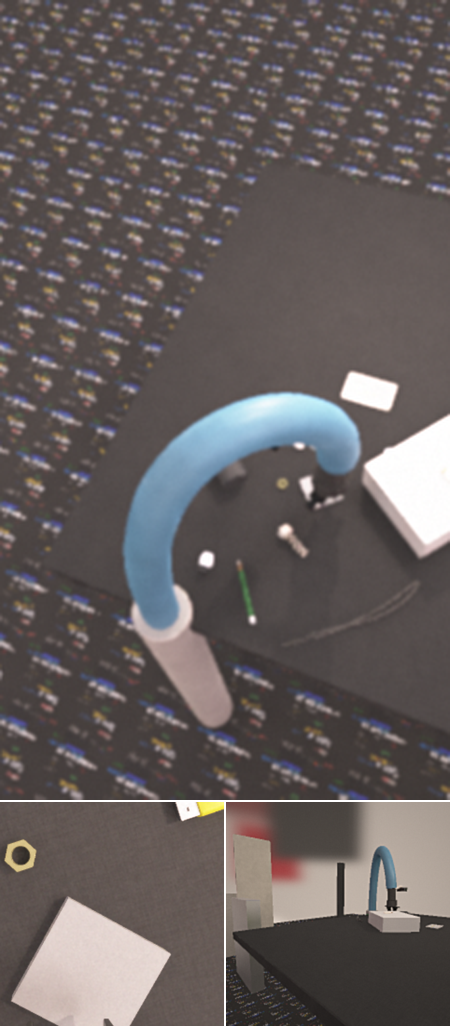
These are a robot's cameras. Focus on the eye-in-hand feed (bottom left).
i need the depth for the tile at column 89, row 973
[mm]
163
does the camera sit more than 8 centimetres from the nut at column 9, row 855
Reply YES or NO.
YES
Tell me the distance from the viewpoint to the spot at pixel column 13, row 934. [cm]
16.0
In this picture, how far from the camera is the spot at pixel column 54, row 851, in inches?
6.2
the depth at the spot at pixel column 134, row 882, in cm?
16.7
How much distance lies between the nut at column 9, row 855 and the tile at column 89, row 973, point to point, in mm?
65
